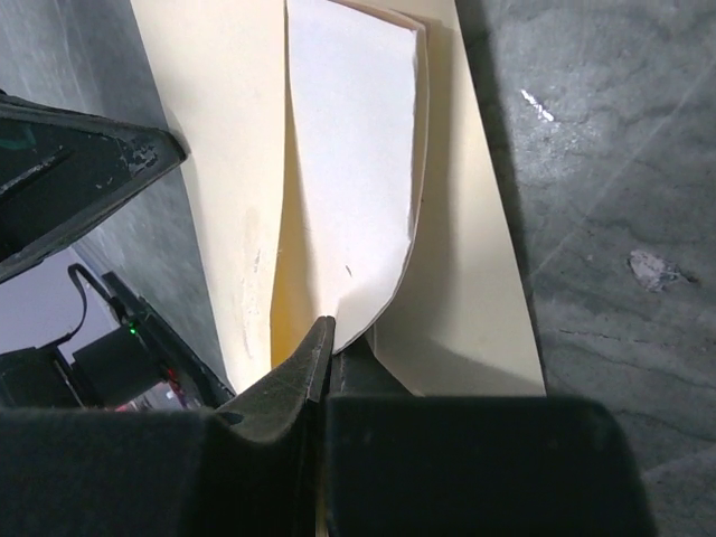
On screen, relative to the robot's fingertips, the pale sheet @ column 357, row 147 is higher.
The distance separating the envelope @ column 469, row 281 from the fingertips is 5.8 centimetres.
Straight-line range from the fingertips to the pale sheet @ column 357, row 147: 6.4 centimetres.
